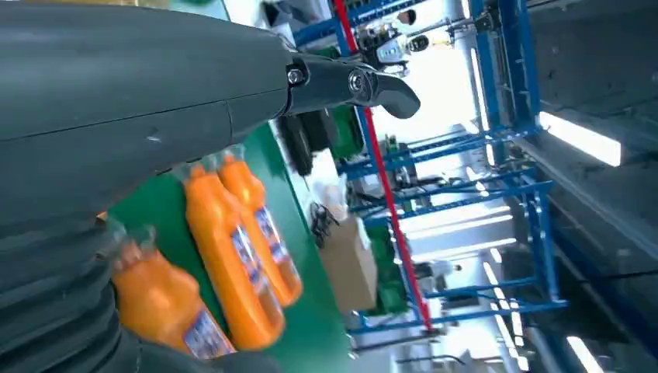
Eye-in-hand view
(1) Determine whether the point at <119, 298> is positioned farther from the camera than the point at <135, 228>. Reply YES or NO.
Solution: NO
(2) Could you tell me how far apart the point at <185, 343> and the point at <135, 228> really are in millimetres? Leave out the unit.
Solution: 150
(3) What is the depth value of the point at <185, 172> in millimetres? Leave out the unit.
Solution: 478
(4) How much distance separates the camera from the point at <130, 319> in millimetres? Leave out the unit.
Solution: 321
